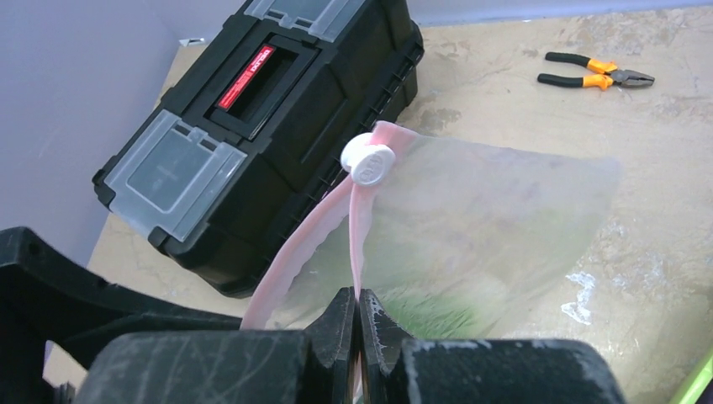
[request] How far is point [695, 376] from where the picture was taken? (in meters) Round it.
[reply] About 0.32 m from the camera.
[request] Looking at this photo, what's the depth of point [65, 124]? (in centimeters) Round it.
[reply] 60 cm.
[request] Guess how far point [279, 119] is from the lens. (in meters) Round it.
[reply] I'd estimate 0.37 m.
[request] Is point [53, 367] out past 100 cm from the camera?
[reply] no
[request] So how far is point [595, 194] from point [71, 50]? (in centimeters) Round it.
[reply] It comes to 83 cm.
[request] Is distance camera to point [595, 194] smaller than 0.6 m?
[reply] yes
